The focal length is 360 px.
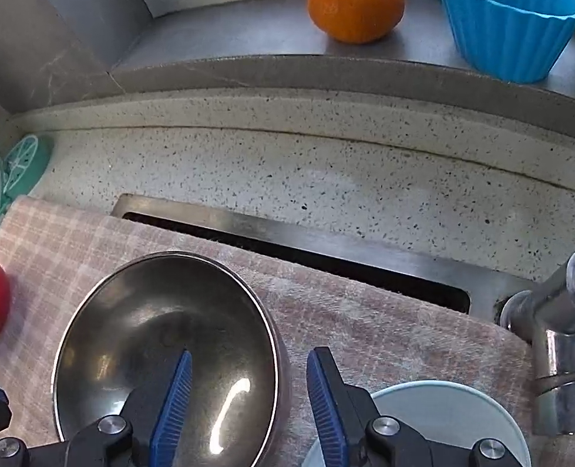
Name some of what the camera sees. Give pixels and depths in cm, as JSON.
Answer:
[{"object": "large steel bowl", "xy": [143, 315], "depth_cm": 20.5}, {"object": "white bowl", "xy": [440, 410], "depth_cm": 13.7}, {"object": "blue cup", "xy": [507, 20], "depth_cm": 15.6}]

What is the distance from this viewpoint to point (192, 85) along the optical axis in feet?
1.110

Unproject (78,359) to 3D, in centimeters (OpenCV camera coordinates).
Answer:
(-12.8, 7.7, 18.7)

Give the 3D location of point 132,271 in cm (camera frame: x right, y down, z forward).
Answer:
(-8.9, 2.1, 19.5)

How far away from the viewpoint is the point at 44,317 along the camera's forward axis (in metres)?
0.287

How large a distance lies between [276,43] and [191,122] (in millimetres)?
143

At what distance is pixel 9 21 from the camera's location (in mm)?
275

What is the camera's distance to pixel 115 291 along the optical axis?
0.647ft

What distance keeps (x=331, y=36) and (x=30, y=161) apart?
1.473 feet

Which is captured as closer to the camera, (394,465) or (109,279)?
(394,465)

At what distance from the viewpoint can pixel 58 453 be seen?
0.060 metres

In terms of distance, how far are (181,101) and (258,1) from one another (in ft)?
0.453

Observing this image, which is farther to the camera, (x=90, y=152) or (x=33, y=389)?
(x=90, y=152)

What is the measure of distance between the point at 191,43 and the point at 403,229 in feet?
0.880

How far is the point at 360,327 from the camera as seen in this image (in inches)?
8.49

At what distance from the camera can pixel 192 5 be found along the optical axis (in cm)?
36.1

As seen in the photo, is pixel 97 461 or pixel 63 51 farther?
pixel 63 51

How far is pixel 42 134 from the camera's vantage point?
51.1cm
